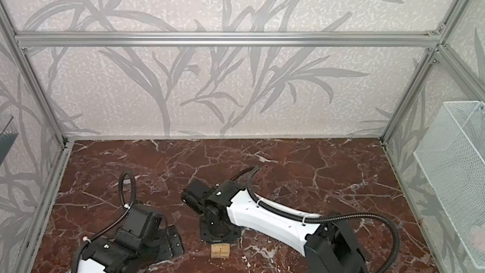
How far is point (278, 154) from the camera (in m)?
1.20
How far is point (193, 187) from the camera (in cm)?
77.0
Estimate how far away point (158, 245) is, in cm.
74.7
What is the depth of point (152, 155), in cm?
119.7
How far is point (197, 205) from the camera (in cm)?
75.0
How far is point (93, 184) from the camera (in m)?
1.12
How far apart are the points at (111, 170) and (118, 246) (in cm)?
59.6
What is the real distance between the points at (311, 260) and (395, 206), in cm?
66.1
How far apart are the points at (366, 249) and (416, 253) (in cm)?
13.7
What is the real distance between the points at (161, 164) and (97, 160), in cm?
22.2
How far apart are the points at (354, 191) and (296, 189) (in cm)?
18.6
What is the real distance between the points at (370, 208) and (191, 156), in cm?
60.2
